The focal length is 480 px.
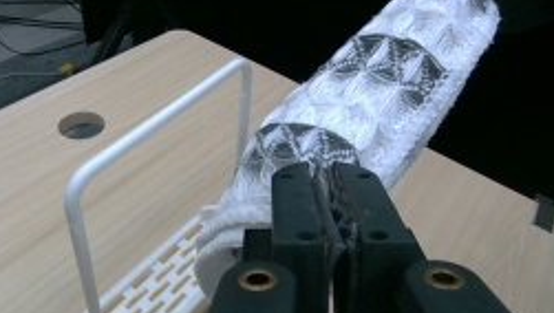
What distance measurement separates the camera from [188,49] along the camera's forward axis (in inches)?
26.71

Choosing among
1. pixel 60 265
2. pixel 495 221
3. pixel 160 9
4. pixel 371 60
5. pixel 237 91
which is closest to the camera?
pixel 371 60

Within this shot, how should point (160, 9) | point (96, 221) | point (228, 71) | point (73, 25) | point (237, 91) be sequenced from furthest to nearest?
point (73, 25) > point (160, 9) > point (237, 91) > point (96, 221) > point (228, 71)

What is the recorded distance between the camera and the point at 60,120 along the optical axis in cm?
53.6

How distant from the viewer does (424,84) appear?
5.72 inches

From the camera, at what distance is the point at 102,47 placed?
1.472 meters

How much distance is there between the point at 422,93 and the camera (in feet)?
0.472

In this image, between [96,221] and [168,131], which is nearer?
[96,221]

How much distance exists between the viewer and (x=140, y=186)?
47.7cm

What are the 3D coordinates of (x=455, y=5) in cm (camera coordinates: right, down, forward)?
(5.6, -4.8, 15.1)

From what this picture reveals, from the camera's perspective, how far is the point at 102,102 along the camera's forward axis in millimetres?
569

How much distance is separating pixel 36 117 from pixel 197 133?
0.177 metres

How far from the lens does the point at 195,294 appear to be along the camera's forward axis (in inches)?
14.70

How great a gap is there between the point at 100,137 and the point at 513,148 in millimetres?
855

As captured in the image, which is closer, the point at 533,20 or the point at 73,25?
the point at 533,20

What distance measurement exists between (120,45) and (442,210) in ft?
4.552

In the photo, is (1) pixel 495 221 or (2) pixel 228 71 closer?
(2) pixel 228 71

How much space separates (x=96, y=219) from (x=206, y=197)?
10.5cm

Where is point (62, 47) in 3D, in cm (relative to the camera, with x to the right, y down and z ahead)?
(-76.6, -39.1, 172.9)

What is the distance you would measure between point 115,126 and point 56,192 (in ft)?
0.363

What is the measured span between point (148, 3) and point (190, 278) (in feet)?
4.143

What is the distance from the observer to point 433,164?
1.841 ft

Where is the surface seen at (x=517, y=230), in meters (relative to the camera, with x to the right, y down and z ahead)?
(0.254, 0.078, 0.499)
